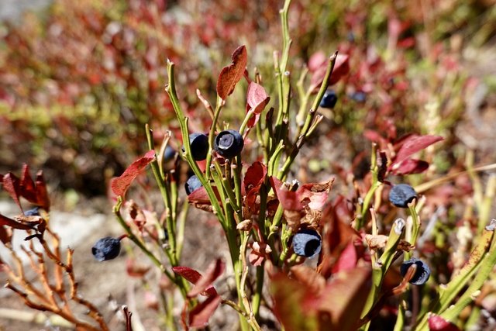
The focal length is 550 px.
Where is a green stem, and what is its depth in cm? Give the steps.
Location: (166, 203)
Edge pixels: (147, 124), (177, 263)
Size in pixels = sqrt((177 - 147)^2 + (263 - 124)^2) = 142 px
Physical size ≈ 4.6 cm
Distance = focal length * physical size / size in pixels = 550 * 4.6 / 142 = 17.8 cm
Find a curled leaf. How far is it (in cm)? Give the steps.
Location: (232, 73)
Edge pixels: (220, 97), (244, 46)
Size in pixels = sqrt((244 - 220)^2 + (97 - 46)^2) = 56 px
Physical size ≈ 1.5 cm
Distance = focal length * physical size / size in pixels = 550 * 1.5 / 56 = 14.7 cm
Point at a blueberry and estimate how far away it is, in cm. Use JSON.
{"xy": [229, 143], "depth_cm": 13.6}
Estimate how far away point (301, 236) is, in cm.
14.3
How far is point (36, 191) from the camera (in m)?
0.164
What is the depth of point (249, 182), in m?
0.149
